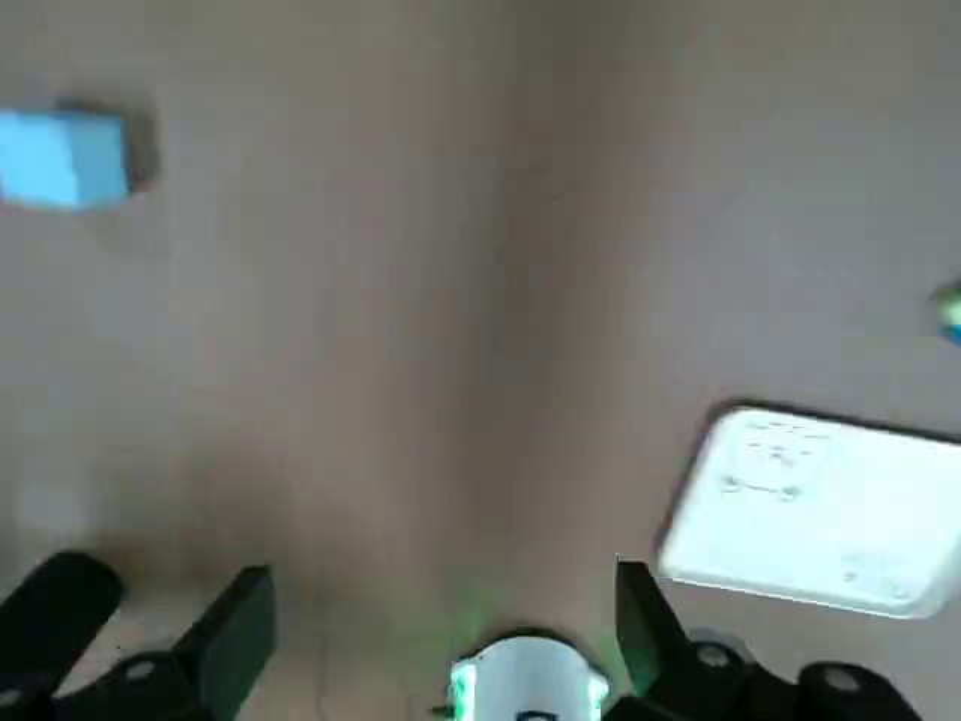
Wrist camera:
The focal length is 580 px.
Q1. Tell me the along-axis distance from the gripper's tips to the blue foam block @ (65, 158).
A1. 270 millimeters

Q2. From the wrist cam's point of view, where is the blue foam block @ (65, 158) relative to the gripper's aim, horizontally and vertically?
A2. left by 286 millimeters, then up by 168 millimeters

